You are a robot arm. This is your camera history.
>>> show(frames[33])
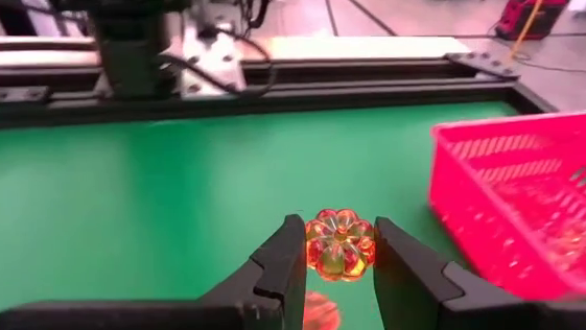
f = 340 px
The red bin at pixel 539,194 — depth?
24.7 centimetres.
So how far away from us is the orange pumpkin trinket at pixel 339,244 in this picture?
9.7 centimetres.
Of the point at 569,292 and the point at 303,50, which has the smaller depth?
The point at 569,292.
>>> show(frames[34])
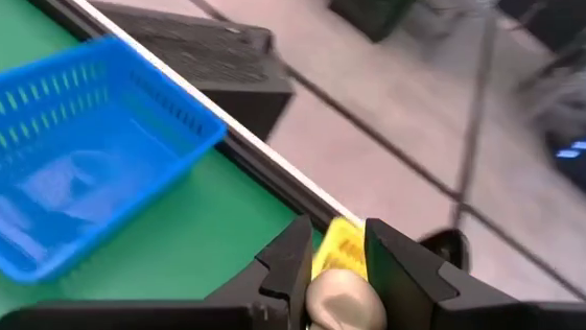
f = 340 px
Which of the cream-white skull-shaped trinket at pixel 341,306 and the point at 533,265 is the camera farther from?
The point at 533,265.
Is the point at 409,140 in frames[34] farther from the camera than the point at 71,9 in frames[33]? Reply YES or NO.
YES.
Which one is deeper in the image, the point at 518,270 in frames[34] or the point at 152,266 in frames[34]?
The point at 518,270 in frames[34].
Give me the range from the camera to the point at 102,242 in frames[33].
19.5 centimetres.
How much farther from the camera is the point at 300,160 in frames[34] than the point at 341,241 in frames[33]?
121.2 centimetres.
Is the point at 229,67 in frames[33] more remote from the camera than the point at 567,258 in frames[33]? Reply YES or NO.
YES.
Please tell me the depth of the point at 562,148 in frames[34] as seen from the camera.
219.0 centimetres.
